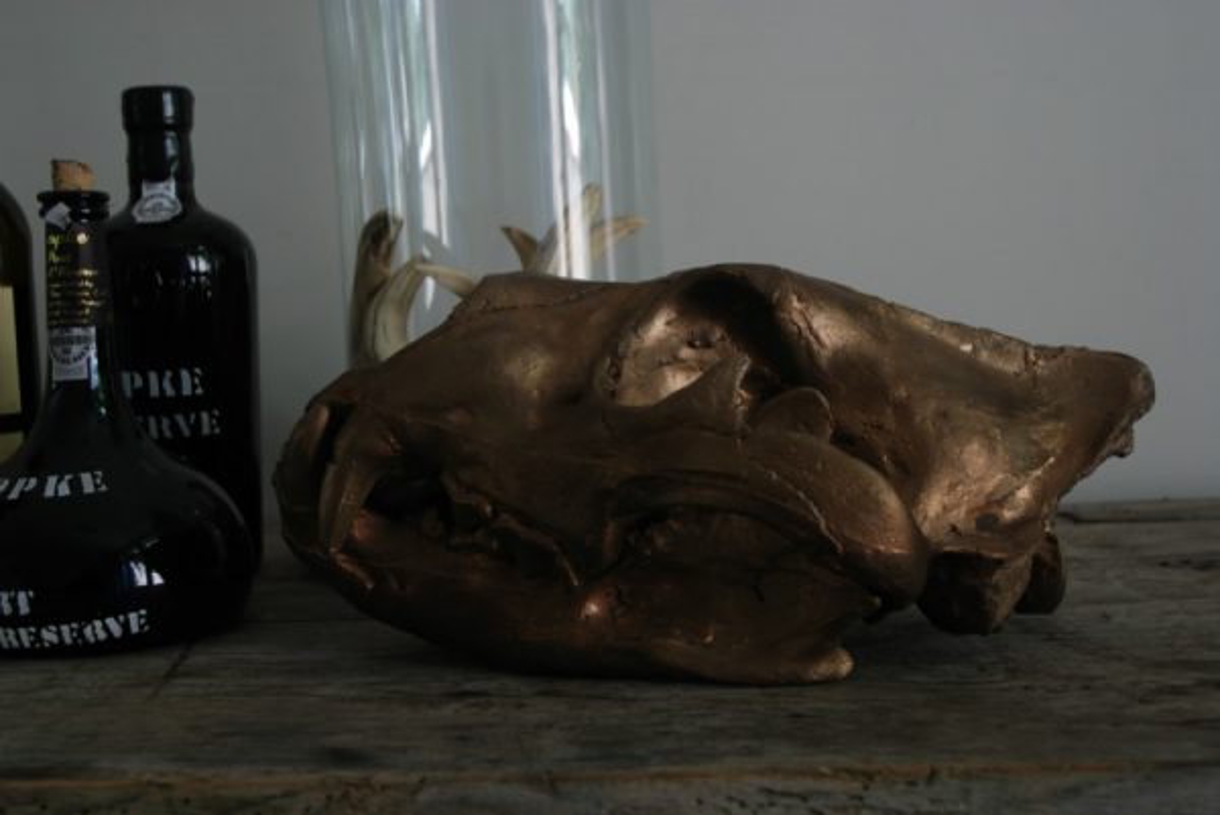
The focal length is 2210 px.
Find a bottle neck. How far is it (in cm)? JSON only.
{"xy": [80, 314], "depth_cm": 108.2}
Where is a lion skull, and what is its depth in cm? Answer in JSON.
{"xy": [698, 474], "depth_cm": 94.1}
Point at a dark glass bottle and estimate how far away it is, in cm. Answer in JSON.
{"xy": [186, 303], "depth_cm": 125.5}
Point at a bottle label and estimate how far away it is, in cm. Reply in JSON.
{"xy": [74, 279], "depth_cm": 107.4}
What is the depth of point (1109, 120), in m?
1.535
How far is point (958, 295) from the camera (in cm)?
155.2
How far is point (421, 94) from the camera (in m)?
1.292
